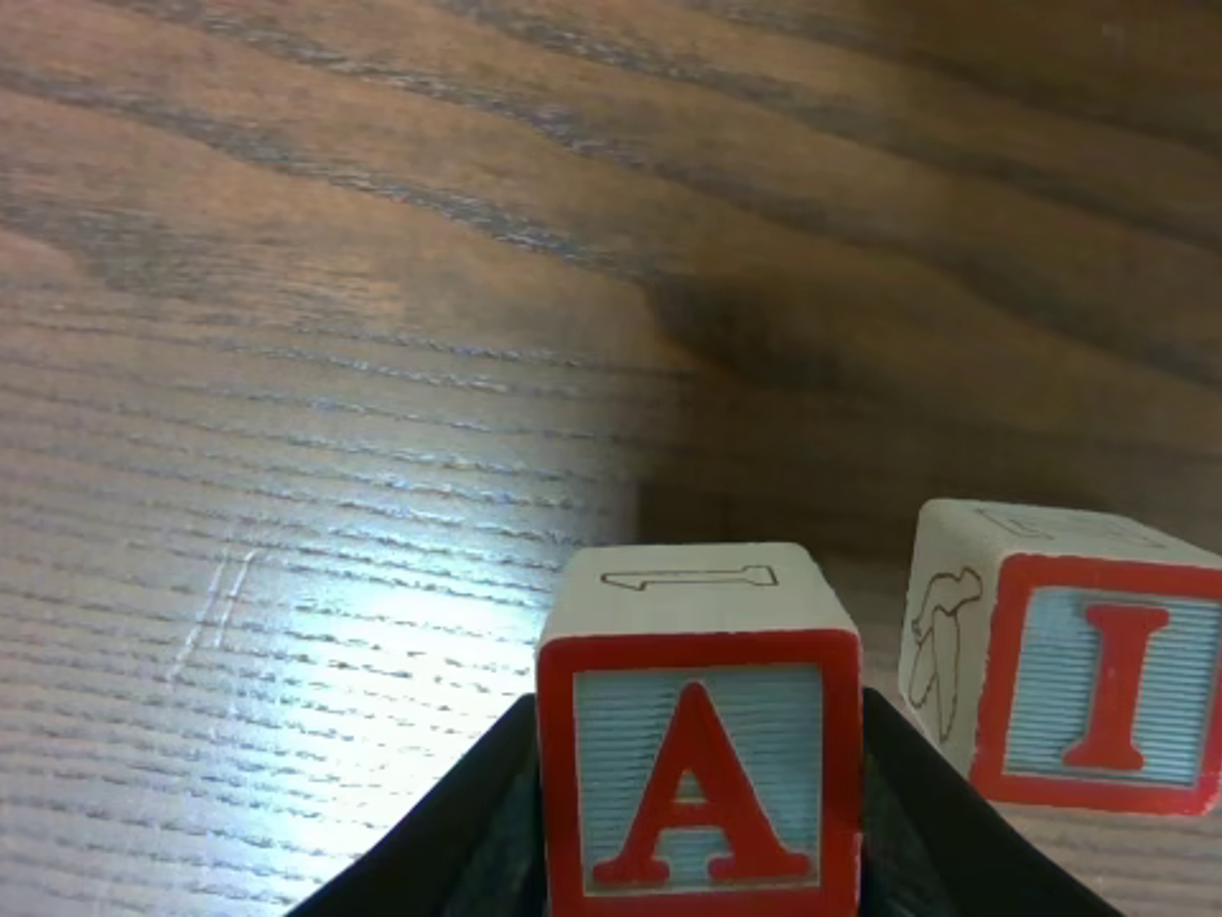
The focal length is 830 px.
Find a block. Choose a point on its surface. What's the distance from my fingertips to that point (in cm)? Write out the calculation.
Where the fingertips would meet: pixel (685, 758), depth: about 9.5 cm
Block: pixel (698, 648), depth: about 7.3 cm
Forward = object depth - fingertip depth = 7.3 - 9.5 = -2.2 cm
Right of the fingertips: about 0.1 cm
Down from the fingertips: about -1.8 cm
Total distance = sqrt(forward^2 + right^2 + down^2) = sqrt((-2.2)^2 + 0.1^2 + (-1.8)^2) = 2.8 cm
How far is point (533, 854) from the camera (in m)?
0.082
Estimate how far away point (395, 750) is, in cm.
12.4
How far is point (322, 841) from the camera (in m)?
0.126
